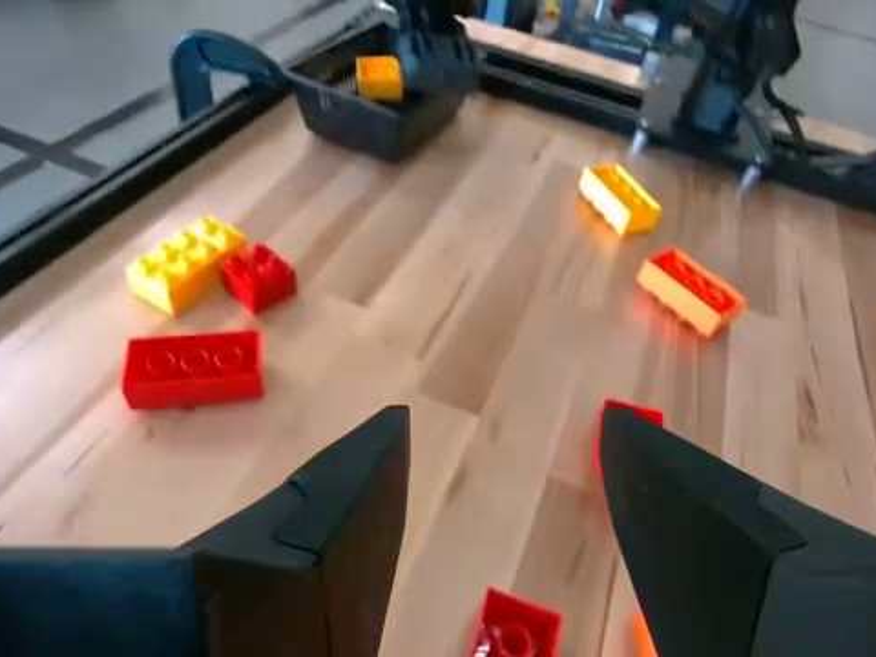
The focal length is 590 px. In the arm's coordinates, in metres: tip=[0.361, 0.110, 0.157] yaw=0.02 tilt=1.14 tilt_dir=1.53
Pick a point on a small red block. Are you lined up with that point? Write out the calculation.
Small red block: pixel (508, 630)
Going straight down, the gripper lands: below the picture
Gap right in the picture ≈ 0.027 m
Gap up in the picture ≈ 0.019 m
Picture right, in the arm's axes = (cos(yaw), sin(yaw)) = (cos(0.02), sin(0.02)) = (1.000, 0.020)
Picture up, in the arm's axes = (-sin(yaw), cos(yaw)) = (-0.020, 1.000)
Move = gap right × picture right + gap up × picture up = 0.027 × (1.000, 0.020) + 0.019 × (-0.020, 1.000) = (0.027, 0.020) m
New position = tip + move = (0.361, 0.110) + (0.027, 0.020) = (0.388, 0.130) m
Distance to move = √(0.027² + 0.020²) = 0.034 m
Lined up (within 0.02 m)? 0.034 ≥ 0.02, so no
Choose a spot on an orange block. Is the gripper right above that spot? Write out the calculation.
Orange block: pixel (674, 280)
Going straight down, the gripper lands: below the picture
Gap right in the picture ≈ 0.151 m
Gap up in the picture ≈ 0.246 m
Picture right, in the arm's axes = (cos(yaw), sin(yaw)) = (cos(0.02), sin(0.02)) = (1.000, 0.020)
Picture up, in the arm's axes = (-sin(yaw), cos(yaw)) = (-0.020, 1.000)
Move = gap right × picture right + gap up × picture up = 0.151 × (1.000, 0.020) + 0.246 × (-0.020, 1.000) = (0.146, 0.249) m
New position = tip + move = (0.361, 0.110) + (0.146, 0.249) = (0.507, 0.359) m
Distance to move = √(0.146² + 0.249²) = 0.289 m
Lined up (within 0.02 m)? 0.289 ≥ 0.02, so no
